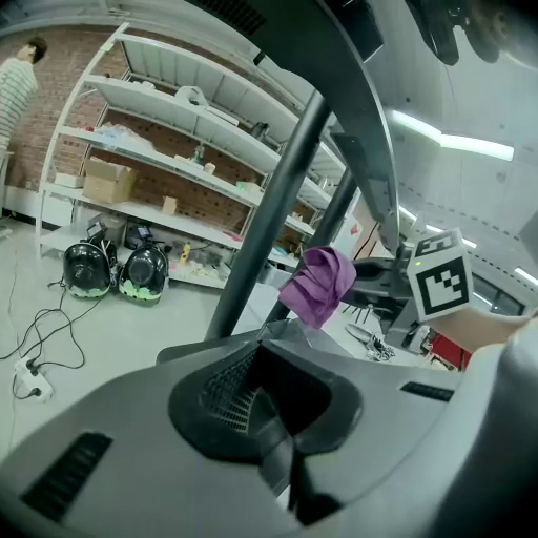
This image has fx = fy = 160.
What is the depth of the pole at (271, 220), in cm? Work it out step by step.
Real size ≈ 4.6 cm
Edges: (255, 213), (282, 225)
Size in pixels = sqrt((282 - 255)^2 + (225 - 213)^2) = 30 px
Distance from the camera = focal length * real size / size in pixels = 160 * 4.6 / 30 = 24.5 cm
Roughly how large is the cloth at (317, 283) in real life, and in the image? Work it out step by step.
Real size ≈ 10.3 cm
Edges: (296, 315), (339, 252)
Size in pixels = sqrt((339 - 296)^2 + (315 - 252)^2) = 76 px
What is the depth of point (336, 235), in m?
1.99
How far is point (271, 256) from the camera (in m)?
1.63
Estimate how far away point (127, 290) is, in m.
0.89
